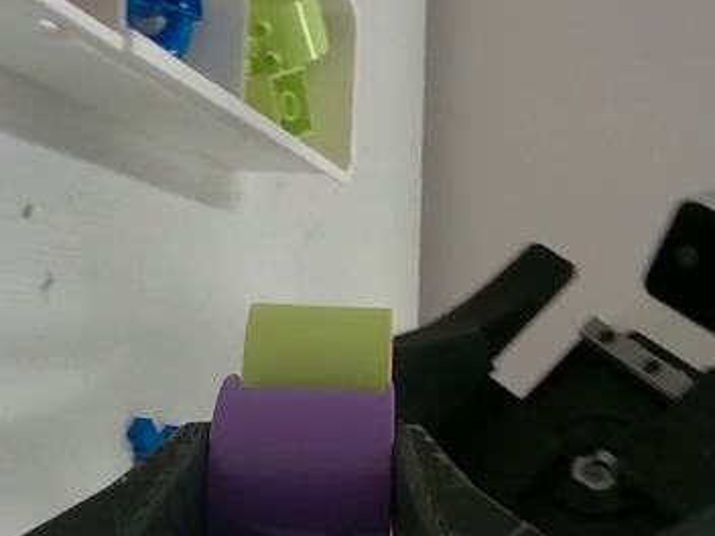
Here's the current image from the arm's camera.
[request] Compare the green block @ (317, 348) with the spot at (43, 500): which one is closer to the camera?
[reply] The green block @ (317, 348) is closer.
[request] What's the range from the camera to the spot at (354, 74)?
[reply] Approximately 42.1 cm.
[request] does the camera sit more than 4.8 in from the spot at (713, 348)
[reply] yes
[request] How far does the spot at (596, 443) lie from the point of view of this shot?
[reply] 27.1 cm.
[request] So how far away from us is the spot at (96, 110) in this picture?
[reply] The depth is 31.5 cm.
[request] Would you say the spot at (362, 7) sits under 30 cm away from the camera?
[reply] no
